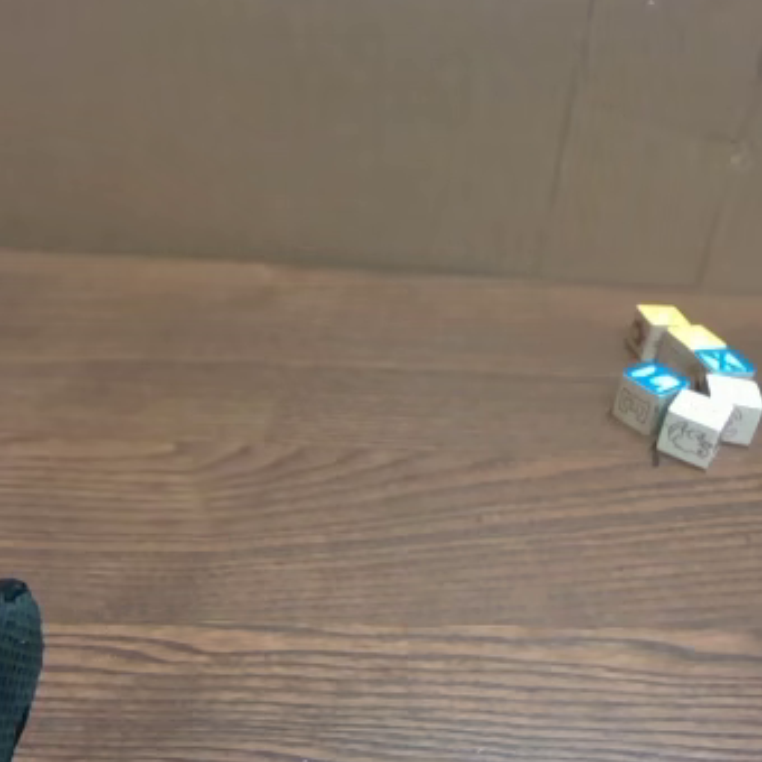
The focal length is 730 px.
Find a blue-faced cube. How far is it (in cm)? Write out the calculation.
Pixel: (655, 384)
Edges: (625, 424), (663, 366)
Apparent size = √((663 - 625)² + (424 - 366)²) = 69 px
Actual size ≈ 4.2 cm
Distance = focal length · actual size / apparent size = 730 · 4.2 / 69 = 44.4 cm
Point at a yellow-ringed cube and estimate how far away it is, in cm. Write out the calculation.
Pixel: (660, 317)
Edges: (631, 348), (670, 305)
Apparent size = √((670 - 631)² + (348 - 305)²) = 58 px
Actual size ≈ 4.0 cm
Distance = focal length · actual size / apparent size = 730 · 4.0 / 58 = 50.3 cm
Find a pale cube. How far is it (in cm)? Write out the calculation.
Pixel: (700, 415)
Edges: (681, 458), (705, 397)
Apparent size = √((705 - 681)² + (458 - 397)²) = 66 px
Actual size ≈ 3.7 cm
Distance = focal length · actual size / apparent size = 730 · 3.7 / 66 = 40.9 cm
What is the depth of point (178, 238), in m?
0.607
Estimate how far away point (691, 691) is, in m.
0.283
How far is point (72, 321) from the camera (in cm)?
49.2
